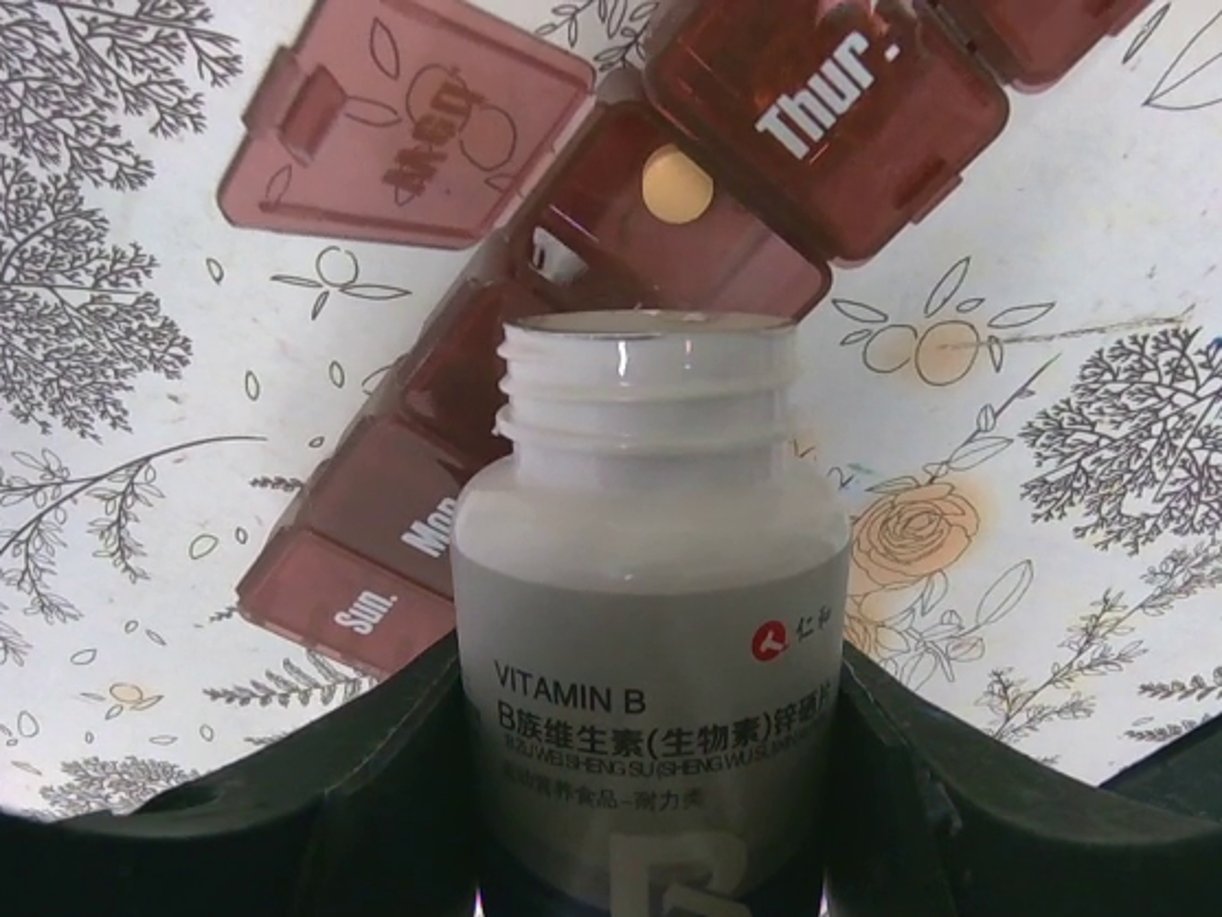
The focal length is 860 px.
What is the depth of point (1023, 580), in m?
0.187
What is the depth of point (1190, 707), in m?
0.220
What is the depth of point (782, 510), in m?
0.094
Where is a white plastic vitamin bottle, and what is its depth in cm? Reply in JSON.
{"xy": [652, 661], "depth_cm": 8.9}
